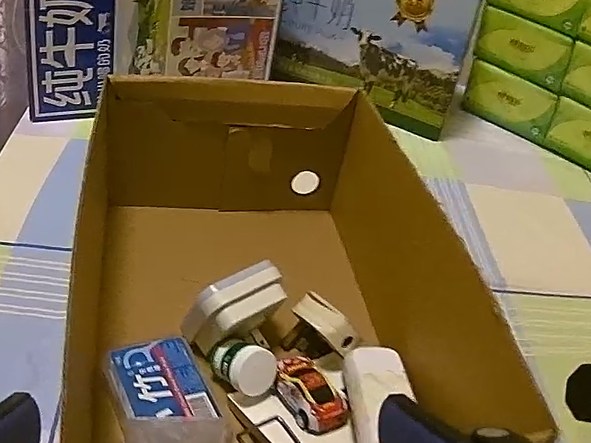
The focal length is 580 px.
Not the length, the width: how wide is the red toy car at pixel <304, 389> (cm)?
Close to 3.0 cm.
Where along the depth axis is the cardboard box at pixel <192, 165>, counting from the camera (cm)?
49.0 cm from the camera.
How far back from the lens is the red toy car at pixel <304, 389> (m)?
Looks like 0.344 m.
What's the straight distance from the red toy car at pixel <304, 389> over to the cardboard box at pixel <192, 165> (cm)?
roughly 22.8 cm
